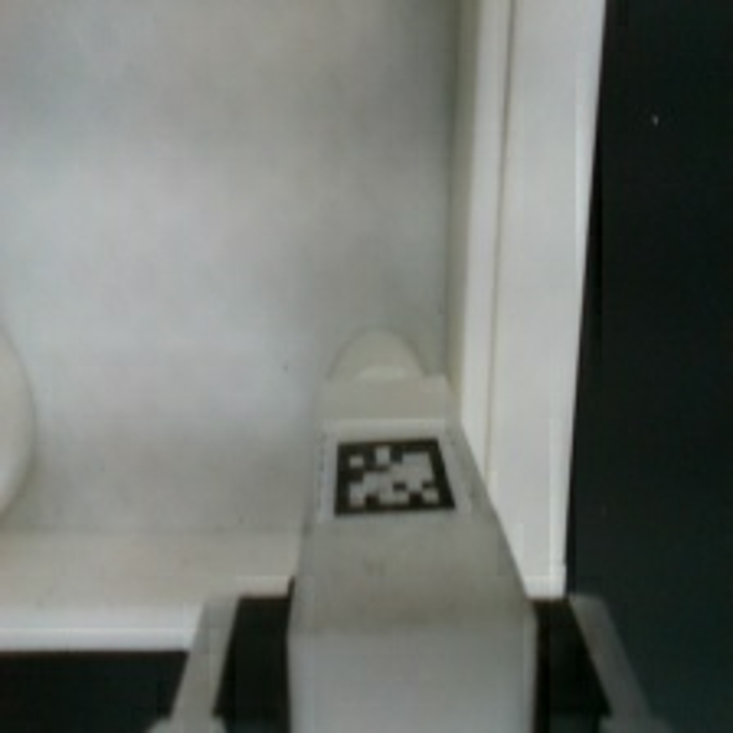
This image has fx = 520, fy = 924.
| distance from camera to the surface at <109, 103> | 13.9 cm |
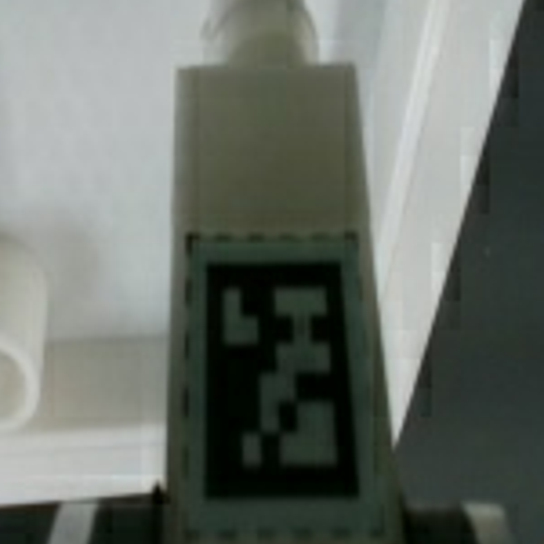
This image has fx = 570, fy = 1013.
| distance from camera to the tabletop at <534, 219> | 24.6 cm |
